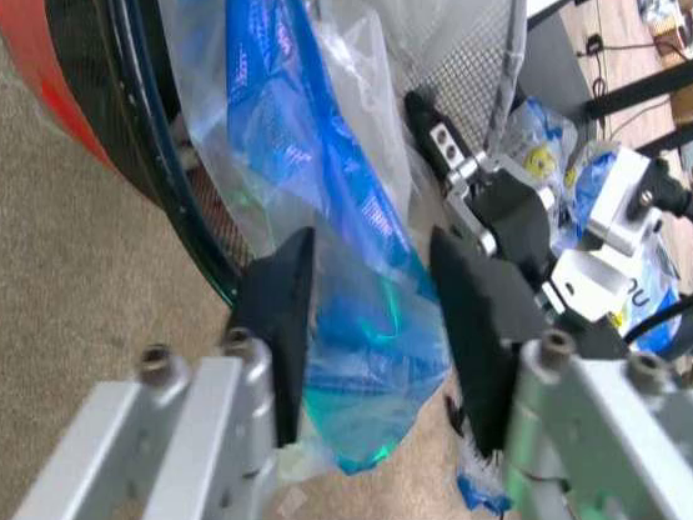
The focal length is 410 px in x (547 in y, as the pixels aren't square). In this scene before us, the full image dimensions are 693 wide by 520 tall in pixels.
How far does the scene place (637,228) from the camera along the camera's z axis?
199 mm

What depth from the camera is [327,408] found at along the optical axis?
0.153 m

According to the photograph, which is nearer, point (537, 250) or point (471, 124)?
point (537, 250)

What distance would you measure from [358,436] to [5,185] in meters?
0.352

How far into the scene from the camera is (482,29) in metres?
0.244

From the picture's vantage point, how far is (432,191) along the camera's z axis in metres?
0.260

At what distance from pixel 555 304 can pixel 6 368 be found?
0.403 meters

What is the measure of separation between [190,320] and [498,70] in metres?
0.350

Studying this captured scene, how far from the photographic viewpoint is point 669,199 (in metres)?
0.195

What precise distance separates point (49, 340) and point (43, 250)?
5.9 centimetres

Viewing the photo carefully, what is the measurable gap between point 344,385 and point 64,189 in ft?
1.130

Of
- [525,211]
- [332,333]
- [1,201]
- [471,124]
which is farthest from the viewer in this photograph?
[1,201]

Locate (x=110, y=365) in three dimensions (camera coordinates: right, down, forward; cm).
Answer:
(-22.3, 7.5, 37.8)

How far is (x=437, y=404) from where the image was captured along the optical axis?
0.755m

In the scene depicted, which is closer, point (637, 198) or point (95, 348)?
point (637, 198)

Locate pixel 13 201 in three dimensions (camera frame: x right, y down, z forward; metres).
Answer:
(-0.282, -0.037, 0.336)

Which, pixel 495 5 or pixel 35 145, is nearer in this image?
pixel 495 5

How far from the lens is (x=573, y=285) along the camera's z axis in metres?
0.202

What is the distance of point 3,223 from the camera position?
330 millimetres

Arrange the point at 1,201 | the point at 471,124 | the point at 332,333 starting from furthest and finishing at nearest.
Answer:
the point at 1,201 → the point at 471,124 → the point at 332,333

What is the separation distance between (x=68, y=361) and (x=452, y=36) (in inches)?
14.62

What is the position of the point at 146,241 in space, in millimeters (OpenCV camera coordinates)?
(-204, -14, 411)

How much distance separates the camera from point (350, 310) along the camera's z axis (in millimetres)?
140
